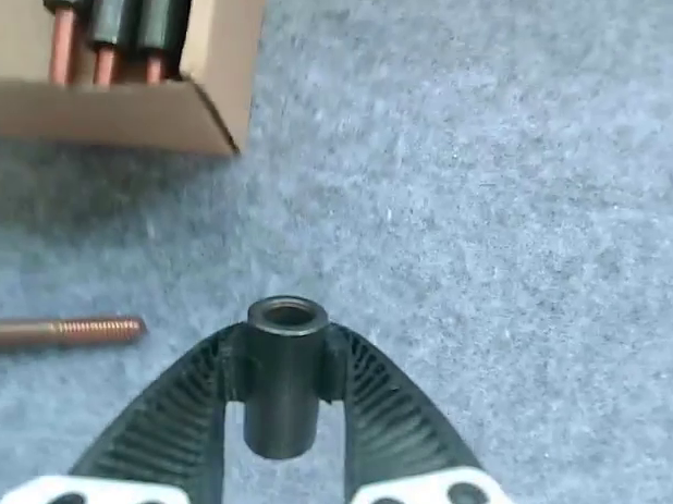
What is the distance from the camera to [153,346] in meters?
0.190

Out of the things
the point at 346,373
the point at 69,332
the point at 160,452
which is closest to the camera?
the point at 160,452

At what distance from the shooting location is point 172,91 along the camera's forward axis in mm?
138

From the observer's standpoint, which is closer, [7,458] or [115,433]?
[115,433]

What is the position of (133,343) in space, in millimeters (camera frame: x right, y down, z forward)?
(-78, 35, 190)

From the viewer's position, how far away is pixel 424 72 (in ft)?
0.639

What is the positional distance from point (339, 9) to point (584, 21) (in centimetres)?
9.6

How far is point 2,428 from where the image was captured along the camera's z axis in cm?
18.8

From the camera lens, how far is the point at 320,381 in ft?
0.387

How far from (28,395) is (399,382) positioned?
0.518 feet

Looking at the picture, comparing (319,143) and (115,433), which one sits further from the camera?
(319,143)

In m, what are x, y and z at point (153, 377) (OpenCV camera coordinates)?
(-0.070, 0.048, 0.189)

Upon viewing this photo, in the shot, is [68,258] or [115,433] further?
[68,258]

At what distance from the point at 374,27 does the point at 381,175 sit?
0.060 metres

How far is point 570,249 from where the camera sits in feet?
0.618

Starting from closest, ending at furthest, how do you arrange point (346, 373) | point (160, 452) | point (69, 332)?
point (160, 452) < point (346, 373) < point (69, 332)

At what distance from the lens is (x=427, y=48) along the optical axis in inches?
7.65

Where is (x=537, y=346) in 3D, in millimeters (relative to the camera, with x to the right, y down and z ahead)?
(76, 36, 185)

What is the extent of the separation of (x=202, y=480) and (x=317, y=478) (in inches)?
4.43

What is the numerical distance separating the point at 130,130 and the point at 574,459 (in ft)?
0.654

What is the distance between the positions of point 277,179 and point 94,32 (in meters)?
0.084

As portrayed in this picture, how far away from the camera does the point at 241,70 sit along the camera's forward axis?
17.8 centimetres

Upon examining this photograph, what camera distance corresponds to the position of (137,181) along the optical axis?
0.197 m
